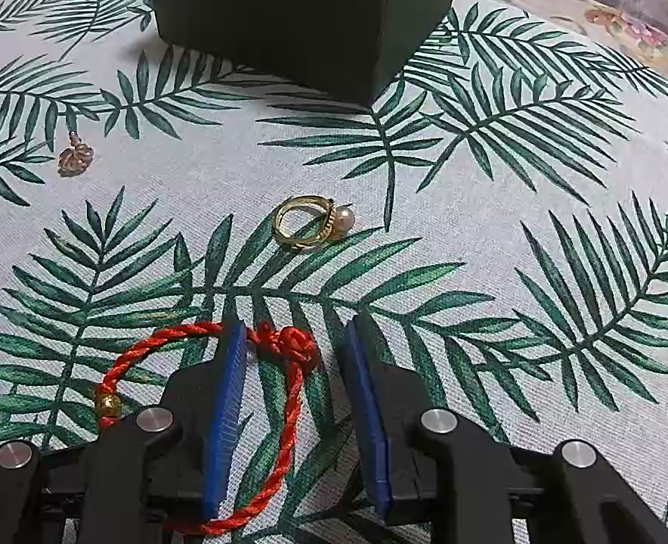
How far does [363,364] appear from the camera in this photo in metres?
0.102

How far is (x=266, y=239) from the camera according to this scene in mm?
151

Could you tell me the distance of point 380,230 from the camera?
0.156 m

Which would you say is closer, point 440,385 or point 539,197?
point 440,385

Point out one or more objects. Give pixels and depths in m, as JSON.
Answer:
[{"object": "pearl", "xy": [308, 222], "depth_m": 0.156}]

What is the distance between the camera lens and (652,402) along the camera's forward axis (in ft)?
0.409

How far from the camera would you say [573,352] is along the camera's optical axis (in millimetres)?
134

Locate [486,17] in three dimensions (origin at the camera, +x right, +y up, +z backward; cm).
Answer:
(10.0, 15.7, -25.2)

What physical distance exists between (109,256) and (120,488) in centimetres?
9.8

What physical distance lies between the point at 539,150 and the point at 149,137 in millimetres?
167

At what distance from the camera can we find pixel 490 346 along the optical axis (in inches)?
5.31

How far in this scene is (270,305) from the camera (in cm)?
13.8

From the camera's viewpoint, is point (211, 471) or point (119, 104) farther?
point (119, 104)

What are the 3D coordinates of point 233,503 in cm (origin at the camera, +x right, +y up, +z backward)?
(-2.4, -5.9, -10.6)

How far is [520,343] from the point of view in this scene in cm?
13.6

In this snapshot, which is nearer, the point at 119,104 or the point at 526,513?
the point at 526,513

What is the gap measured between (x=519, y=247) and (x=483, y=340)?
0.041 m

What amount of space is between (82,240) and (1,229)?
1.53 inches
